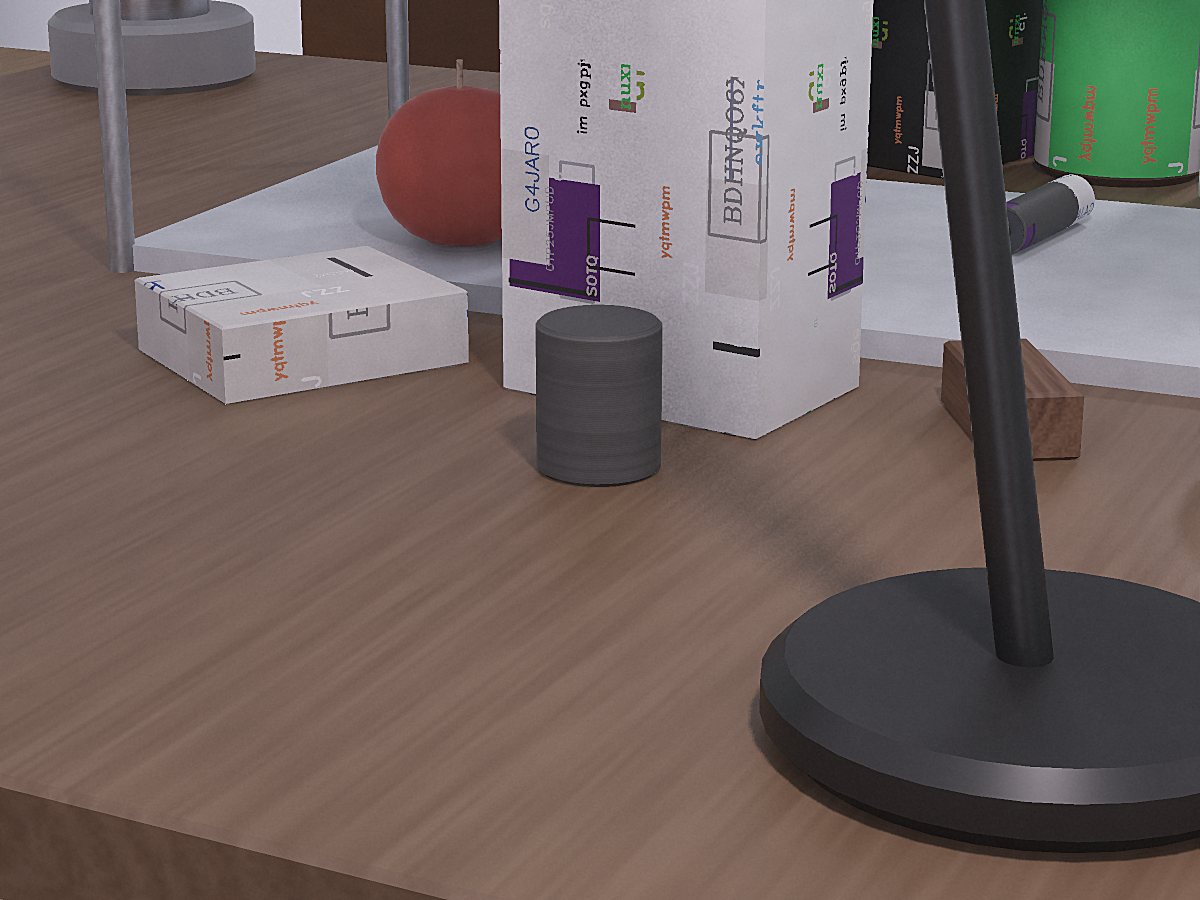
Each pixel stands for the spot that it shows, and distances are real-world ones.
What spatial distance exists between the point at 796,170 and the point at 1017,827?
281 millimetres

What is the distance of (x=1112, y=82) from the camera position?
1018 mm

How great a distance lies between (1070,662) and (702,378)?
22.2cm

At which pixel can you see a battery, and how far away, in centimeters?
[1048, 210], 89.0 centimeters

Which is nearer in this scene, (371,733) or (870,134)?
(371,733)

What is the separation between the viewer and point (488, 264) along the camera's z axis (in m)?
0.867

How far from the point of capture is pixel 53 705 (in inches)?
21.04

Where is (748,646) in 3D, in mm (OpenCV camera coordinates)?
(35, 46, 566)

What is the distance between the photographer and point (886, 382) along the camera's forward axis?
765mm

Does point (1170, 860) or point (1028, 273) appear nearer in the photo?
point (1170, 860)

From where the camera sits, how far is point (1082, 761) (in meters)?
0.468

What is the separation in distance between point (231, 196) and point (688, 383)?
358mm

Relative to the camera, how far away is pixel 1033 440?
69.0 centimetres

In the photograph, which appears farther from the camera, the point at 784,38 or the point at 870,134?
the point at 870,134

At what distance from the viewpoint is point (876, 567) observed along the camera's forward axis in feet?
2.015

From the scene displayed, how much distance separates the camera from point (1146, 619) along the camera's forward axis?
1.757 feet

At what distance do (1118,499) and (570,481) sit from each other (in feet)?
0.491

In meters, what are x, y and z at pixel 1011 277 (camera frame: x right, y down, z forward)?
(0.084, -0.035, 0.494)
